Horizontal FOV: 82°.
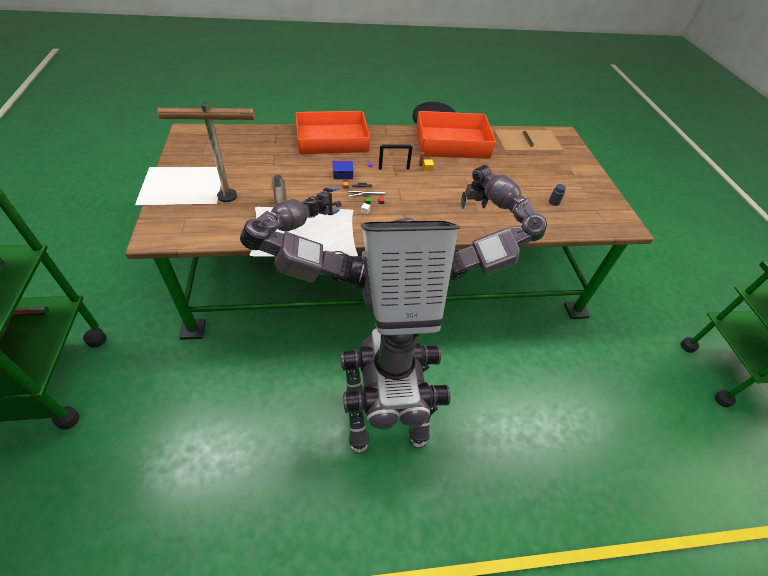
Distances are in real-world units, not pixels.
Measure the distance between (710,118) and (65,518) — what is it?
278.25 inches

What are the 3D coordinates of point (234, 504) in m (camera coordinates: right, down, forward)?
(-0.747, 1.081, 2.198)

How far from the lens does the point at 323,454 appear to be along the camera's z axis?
2389 mm

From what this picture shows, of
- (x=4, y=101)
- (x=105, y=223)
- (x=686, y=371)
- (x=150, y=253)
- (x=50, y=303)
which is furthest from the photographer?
(x=4, y=101)

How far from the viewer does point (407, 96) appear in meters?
5.098

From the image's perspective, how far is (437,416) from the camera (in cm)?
258.0

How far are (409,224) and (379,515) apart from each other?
58.39 inches

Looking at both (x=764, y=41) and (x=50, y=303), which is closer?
(x=50, y=303)

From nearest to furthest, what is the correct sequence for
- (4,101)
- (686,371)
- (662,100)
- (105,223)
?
(686,371) < (105,223) < (4,101) < (662,100)

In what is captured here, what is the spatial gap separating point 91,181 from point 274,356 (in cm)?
241.7

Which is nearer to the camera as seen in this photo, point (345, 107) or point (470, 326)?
point (470, 326)

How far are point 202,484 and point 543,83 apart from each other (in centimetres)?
573.3

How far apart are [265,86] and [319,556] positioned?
472.0 cm

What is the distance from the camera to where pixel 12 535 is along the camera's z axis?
204.5cm

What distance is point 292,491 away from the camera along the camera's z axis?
225.7cm

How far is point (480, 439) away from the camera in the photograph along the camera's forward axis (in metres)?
2.509

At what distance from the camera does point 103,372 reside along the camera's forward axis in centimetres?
260.3

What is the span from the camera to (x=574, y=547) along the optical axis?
2.186 m

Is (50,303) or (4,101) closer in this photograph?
(50,303)

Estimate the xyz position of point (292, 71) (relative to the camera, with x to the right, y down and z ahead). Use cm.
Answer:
(-110.0, -260.3, 529.1)

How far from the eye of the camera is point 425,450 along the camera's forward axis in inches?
96.25

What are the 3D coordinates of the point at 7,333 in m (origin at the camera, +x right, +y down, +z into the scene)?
(-1.960, 0.237, 2.291)

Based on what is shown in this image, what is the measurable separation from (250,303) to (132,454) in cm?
111.5
